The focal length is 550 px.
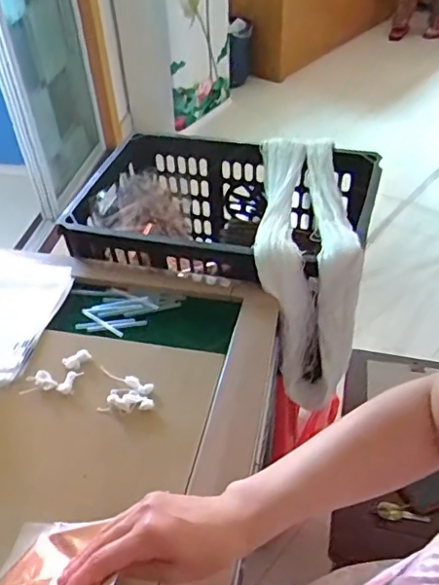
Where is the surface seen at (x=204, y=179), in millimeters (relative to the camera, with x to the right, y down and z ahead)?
(-28, -203, 1037)

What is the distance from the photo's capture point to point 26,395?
627mm

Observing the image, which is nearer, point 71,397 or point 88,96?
point 71,397

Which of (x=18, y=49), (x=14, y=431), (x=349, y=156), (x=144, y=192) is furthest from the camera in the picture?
(x=18, y=49)

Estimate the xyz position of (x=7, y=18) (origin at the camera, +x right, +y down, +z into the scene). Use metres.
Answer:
(-0.738, -0.940, 1.988)

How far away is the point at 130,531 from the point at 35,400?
30.0 centimetres

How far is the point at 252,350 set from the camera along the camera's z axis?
29.99 inches

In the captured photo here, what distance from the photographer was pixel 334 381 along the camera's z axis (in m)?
0.814

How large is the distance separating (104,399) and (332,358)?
0.355 meters

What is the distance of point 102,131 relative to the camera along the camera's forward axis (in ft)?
9.211

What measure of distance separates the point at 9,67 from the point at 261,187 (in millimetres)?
1515

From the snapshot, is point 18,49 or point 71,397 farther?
point 18,49

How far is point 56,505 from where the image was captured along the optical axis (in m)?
0.538

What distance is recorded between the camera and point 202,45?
8.832ft

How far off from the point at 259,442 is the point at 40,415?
0.303m

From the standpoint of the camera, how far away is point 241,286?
0.775 metres

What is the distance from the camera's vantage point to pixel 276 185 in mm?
903

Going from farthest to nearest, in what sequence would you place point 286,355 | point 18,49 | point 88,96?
point 88,96 > point 18,49 > point 286,355

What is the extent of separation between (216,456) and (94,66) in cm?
230.1

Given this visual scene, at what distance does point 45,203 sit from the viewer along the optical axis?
7.859ft

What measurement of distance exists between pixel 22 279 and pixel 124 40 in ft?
6.962

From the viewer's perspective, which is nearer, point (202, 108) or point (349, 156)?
point (349, 156)

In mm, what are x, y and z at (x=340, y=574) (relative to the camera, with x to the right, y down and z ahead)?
(138, 322, 597)
